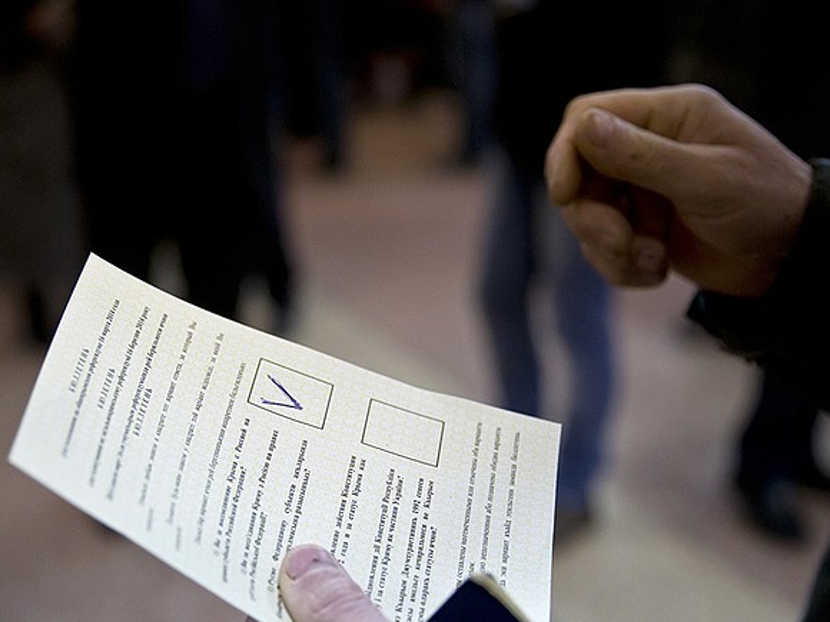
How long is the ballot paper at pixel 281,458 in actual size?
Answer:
About 7.7 in, I think.
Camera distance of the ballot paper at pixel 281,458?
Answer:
The camera is 22.8 in from the ballot paper at pixel 281,458.
